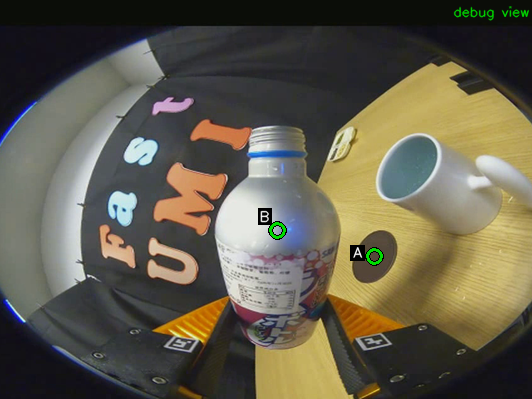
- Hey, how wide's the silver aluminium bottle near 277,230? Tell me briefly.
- roughly 58 mm
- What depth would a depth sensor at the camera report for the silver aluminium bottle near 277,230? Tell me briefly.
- Looks like 82 mm.
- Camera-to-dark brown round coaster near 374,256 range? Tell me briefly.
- Close to 215 mm.
